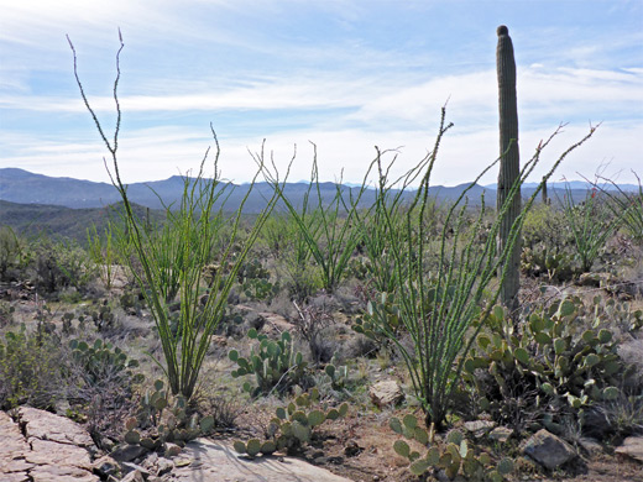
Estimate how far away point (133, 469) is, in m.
2.52
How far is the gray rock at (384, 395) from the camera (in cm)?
339.1
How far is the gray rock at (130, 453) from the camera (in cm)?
266.2
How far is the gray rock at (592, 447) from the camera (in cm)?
269.7
